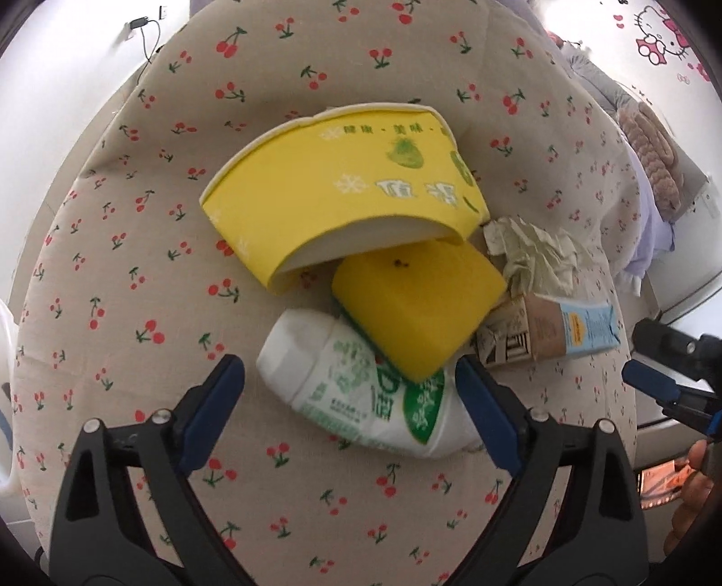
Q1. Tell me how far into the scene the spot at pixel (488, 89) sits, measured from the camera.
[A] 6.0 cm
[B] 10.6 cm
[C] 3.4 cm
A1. B

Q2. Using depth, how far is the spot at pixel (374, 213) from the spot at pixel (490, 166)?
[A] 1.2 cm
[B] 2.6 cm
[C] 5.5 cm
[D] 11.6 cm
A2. D

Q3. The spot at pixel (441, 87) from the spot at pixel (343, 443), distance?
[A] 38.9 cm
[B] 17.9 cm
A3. B

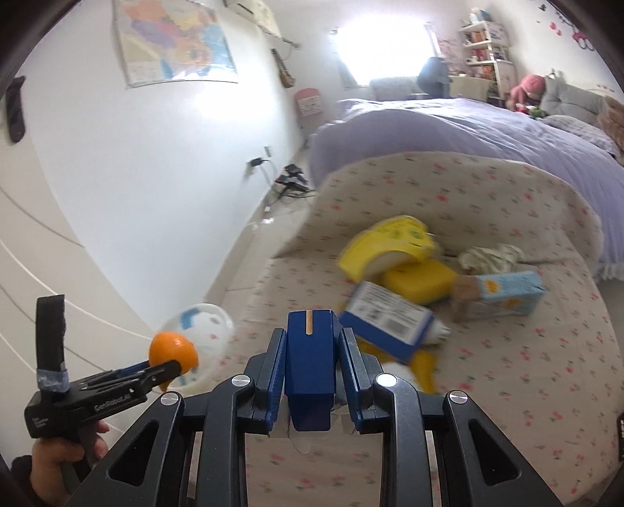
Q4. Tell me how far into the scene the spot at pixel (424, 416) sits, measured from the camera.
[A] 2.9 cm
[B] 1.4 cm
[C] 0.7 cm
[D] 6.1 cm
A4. D

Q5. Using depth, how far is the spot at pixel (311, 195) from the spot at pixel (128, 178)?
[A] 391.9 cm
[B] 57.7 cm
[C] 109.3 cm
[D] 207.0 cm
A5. C

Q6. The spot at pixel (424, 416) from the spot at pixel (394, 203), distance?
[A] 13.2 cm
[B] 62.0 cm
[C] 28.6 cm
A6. C

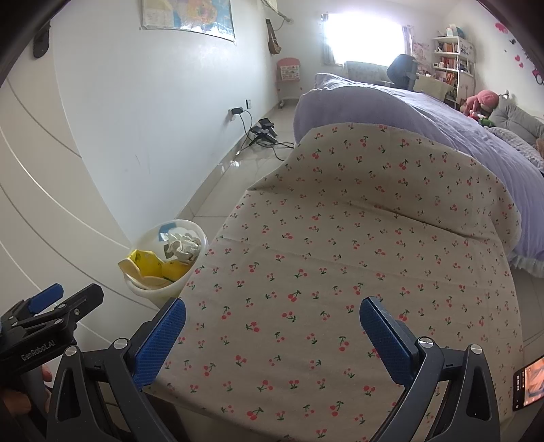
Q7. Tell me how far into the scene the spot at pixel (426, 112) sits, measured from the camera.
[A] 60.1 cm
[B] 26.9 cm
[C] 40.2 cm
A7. C

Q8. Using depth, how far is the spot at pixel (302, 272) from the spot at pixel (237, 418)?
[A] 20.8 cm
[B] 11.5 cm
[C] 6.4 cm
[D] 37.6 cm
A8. A

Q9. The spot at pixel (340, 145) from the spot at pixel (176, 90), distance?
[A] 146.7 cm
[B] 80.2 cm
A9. B

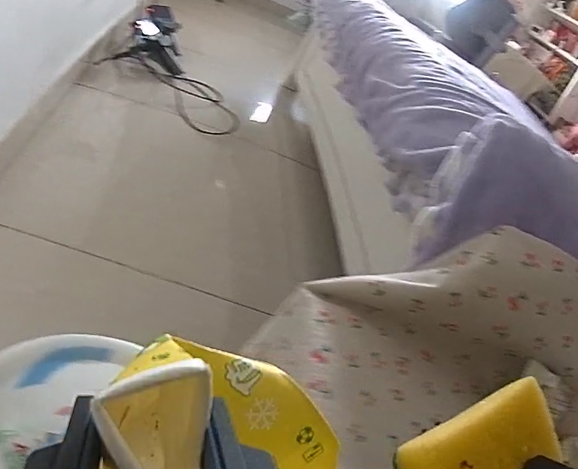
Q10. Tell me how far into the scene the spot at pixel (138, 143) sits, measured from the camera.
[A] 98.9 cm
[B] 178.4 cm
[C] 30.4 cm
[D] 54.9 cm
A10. A

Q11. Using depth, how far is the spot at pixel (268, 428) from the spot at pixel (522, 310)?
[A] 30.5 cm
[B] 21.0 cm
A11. A

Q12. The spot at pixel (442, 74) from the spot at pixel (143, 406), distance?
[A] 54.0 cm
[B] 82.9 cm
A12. B

